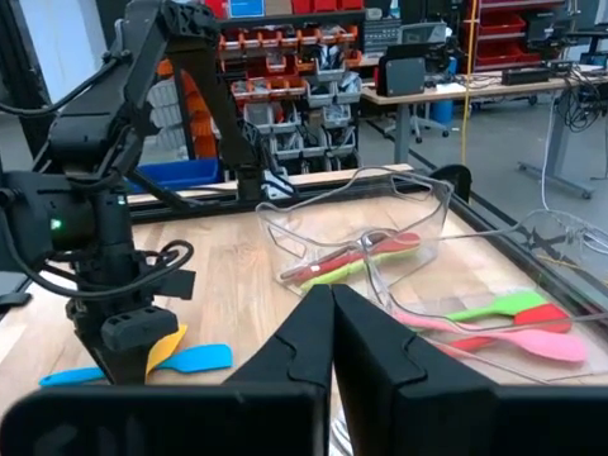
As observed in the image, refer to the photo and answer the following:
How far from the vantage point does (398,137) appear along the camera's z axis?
2.785 meters

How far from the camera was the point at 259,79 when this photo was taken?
232.4cm

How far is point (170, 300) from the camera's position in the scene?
0.560 metres

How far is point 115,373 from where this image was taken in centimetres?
38.0

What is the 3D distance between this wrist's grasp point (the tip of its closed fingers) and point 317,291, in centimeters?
1.1

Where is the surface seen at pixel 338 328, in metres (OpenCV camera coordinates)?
(0.007, 0.021, 0.085)

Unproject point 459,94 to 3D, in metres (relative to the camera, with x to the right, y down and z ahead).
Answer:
(0.904, -0.780, 2.426)

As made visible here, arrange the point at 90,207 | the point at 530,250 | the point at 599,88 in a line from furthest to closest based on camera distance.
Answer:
the point at 599,88 > the point at 530,250 > the point at 90,207

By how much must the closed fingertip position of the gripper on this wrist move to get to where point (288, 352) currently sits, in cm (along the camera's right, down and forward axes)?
(-0.9, 0.2, -4.2)

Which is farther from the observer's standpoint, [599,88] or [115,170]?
[599,88]

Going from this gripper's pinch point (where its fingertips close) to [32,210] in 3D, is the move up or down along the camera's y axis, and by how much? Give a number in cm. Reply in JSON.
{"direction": "up", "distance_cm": 3.2}

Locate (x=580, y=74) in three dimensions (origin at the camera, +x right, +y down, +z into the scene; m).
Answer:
(1.840, -1.025, 2.783)

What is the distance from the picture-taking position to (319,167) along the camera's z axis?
259.9cm

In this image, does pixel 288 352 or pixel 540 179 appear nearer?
pixel 288 352

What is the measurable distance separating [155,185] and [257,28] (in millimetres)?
1771

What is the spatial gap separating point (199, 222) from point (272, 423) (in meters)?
0.782

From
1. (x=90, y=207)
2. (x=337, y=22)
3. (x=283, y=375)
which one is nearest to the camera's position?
(x=283, y=375)

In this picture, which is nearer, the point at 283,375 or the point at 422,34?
the point at 283,375

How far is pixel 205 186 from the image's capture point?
91.6 centimetres

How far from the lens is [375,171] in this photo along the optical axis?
3.135ft

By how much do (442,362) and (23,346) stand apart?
57.6 centimetres

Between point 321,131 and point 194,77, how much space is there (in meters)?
1.971

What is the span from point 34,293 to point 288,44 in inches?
79.84

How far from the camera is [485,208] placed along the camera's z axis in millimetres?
2923

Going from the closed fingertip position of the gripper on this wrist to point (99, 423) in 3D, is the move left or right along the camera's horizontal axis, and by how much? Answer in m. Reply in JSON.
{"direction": "left", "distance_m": 0.024}

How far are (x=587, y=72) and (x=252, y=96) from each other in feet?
7.474

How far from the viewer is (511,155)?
3847 mm
